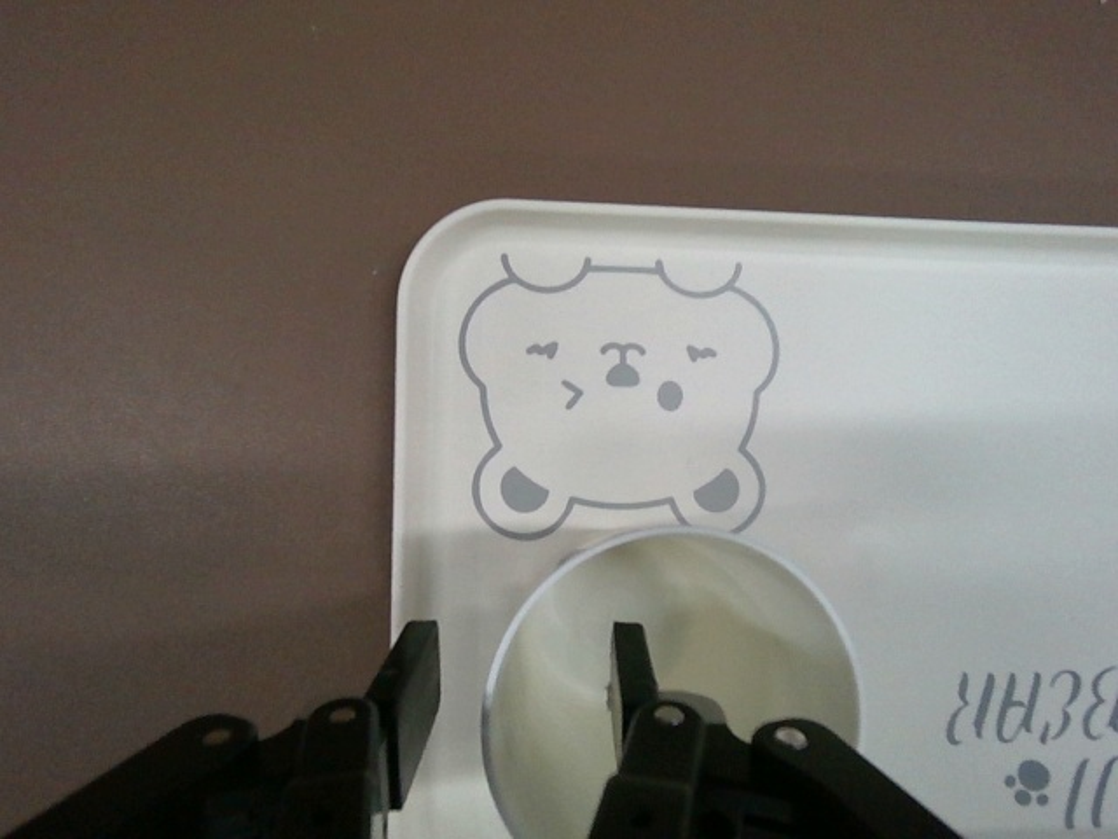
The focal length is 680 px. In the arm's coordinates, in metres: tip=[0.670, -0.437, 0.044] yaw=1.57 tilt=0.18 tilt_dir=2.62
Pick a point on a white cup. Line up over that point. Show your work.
White cup: pixel (743, 633)
Going straight down, the gripper lands at: (519, 649)
Offset right in the picture ≈ 0.066 m
Offset up in the picture ≈ 0.002 m
Picture right, in the arm's axes = (cos(yaw), sin(yaw)) = (cos(1.57), sin(1.57)) = (0.001, 1.000)
Picture up, in the arm's axes = (-sin(yaw), cos(yaw)) = (-1.000, 0.001)
Move = offset right · picture right + offset up · picture up = 0.066 · (0.001, 1.000) + 0.002 · (-1.000, 0.001) = (-0.002, 0.066) m
Target = tip + move = (0.670, -0.437) + (-0.002, 0.066) = (0.668, -0.371) m
Length of the move = √((-0.002)² + 0.066²) = 0.066 m
Lined up before moving (within 0.02 m)? 0.066 ≥ 0.02, so no
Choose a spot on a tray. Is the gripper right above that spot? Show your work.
Tray: pixel (876, 397)
Going straight down, the gripper lands at: (519, 649)
Offset right in the picture ≈ 0.120 m
Offset up in the picture ≈ 0.074 m
Picture right, in the arm's axes = (cos(yaw), sin(yaw)) = (cos(1.57), sin(1.57)) = (0.001, 1.000)
Picture up, in the arm's axes = (-sin(yaw), cos(yaw)) = (-1.000, 0.001)
Move = offset right · picture right + offset up · picture up = 0.120 · (0.001, 1.000) + 0.074 · (-1.000, 0.001) = (-0.074, 0.120) m
Target = tip + move = (0.670, -0.437) + (-0.074, 0.120) = (0.596, -0.317) m
Length of the move = √((-0.074)² + 0.120²) = 0.141 m
Lined up (within 0.02 m)? 0.141 ≥ 0.02, so no
